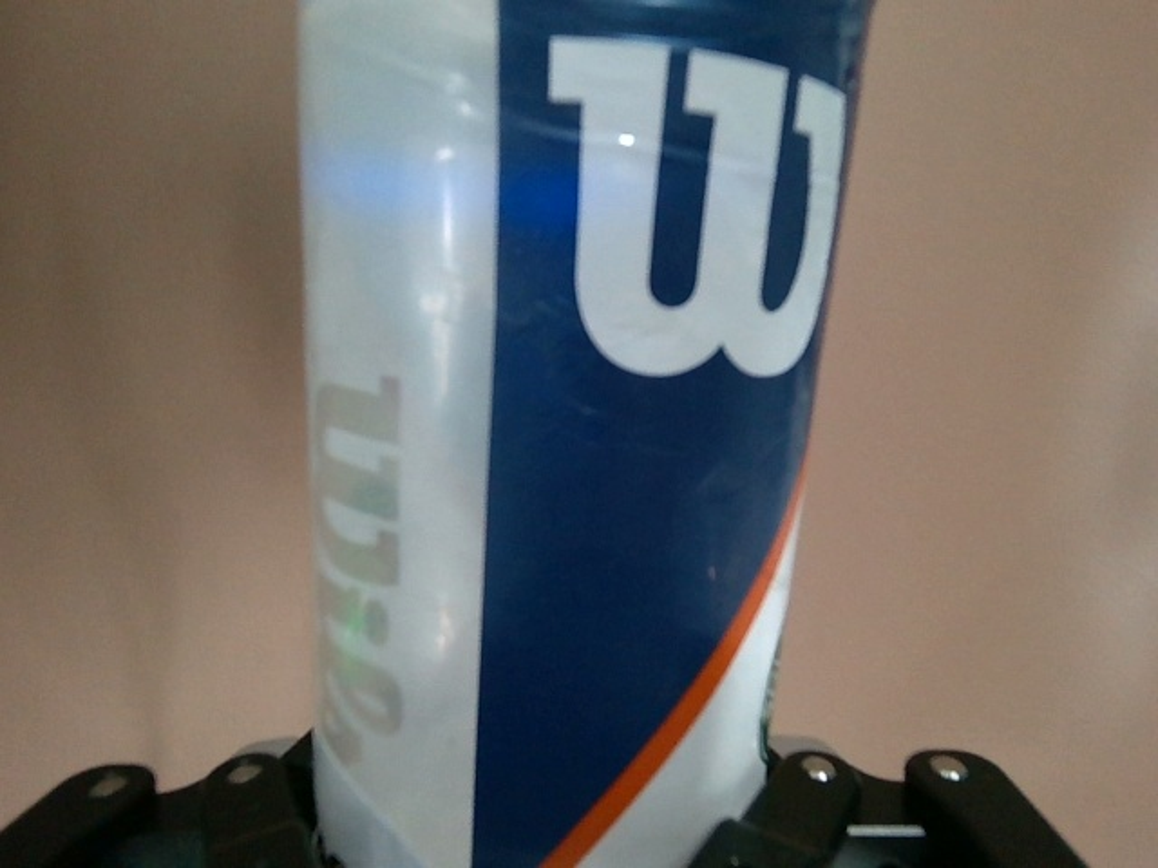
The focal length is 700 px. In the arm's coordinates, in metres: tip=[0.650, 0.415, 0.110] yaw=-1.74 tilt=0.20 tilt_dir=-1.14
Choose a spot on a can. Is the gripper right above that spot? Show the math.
Can: at (572, 203)
Going straight down, the gripper lands at: (507, 594)
Gap right in the image ≈ -0.005 m, ignoring height (the point only appears right of the landing spot because of the viewpoint)
Gap up in the image ≈ 0.087 m
Image right, in the arm's axes = (cos(yaw), sin(yaw)) = (cos(-1.74), sin(-1.74)) = (-0.168, -0.986)
Image up, in the arm's axes = (-sin(yaw), cos(yaw)) = (0.986, -0.168)
Move = gap right · image right + gap up · image up = -0.005 · (-0.168, -0.986) + 0.087 · (0.986, -0.168) = (0.087, -0.010) m
New position = tip + move = (0.650, 0.415) + (0.087, -0.010) = (0.737, 0.405) m
Length of the move = √(0.087² + (-0.010)²) = 0.088 m
Lined up (within 0.02 m)? 0.088 ≥ 0.02, so no
